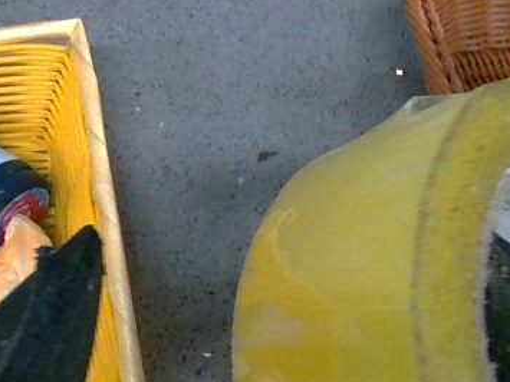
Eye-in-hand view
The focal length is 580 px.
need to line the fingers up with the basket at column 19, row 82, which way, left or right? left
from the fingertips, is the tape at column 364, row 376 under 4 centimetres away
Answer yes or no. yes
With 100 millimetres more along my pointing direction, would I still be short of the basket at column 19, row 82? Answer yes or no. yes
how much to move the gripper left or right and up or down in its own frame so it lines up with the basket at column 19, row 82 left 11.8 centimetres, down 5.8 centimetres
